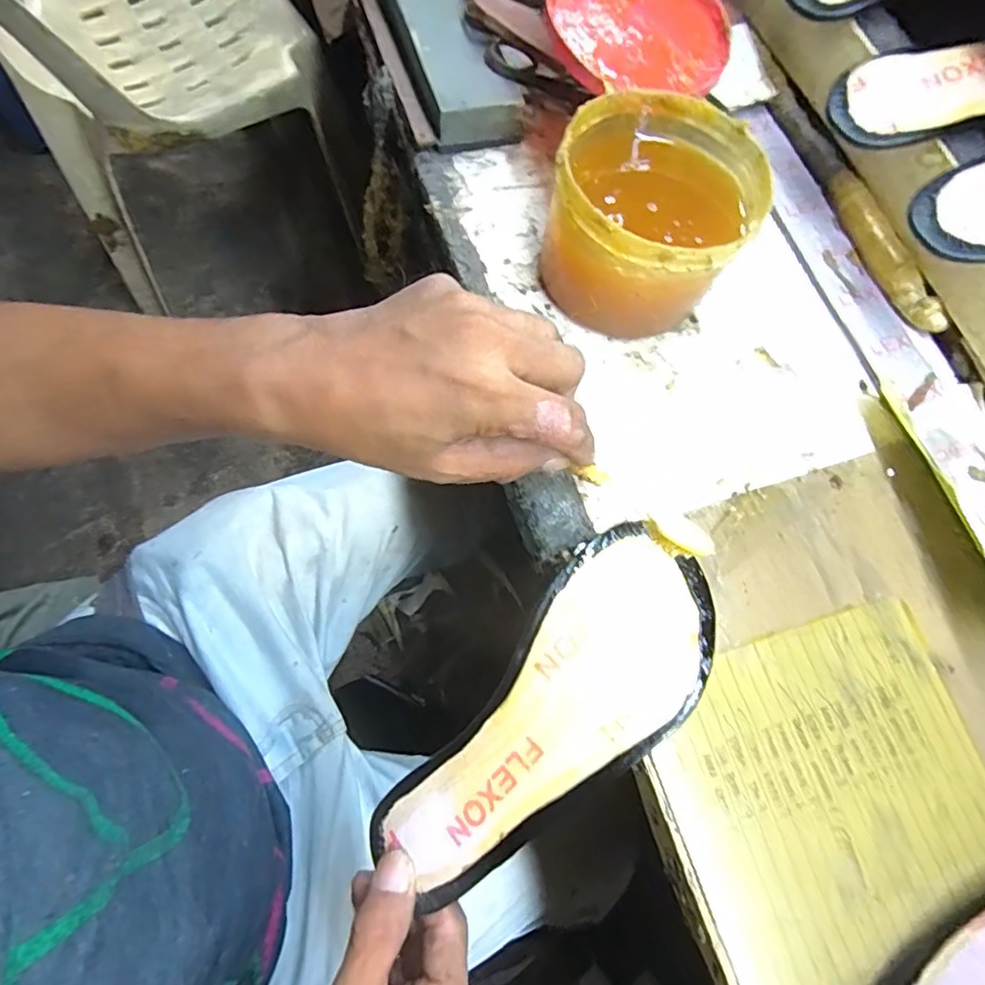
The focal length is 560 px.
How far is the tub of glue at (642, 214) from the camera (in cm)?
34.5
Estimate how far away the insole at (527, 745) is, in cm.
28.5
